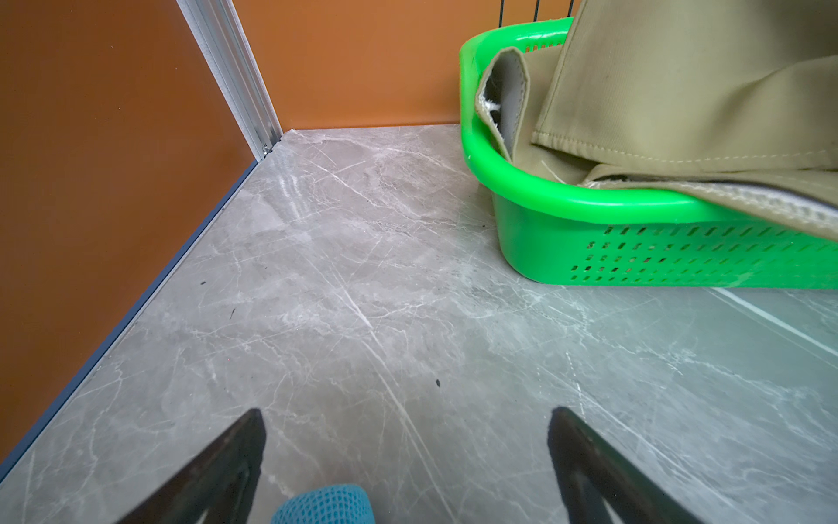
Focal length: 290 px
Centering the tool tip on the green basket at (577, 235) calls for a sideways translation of 9.0 centimeters right.
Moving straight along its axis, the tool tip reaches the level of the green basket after 8.2 centimeters.
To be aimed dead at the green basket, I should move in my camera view up.
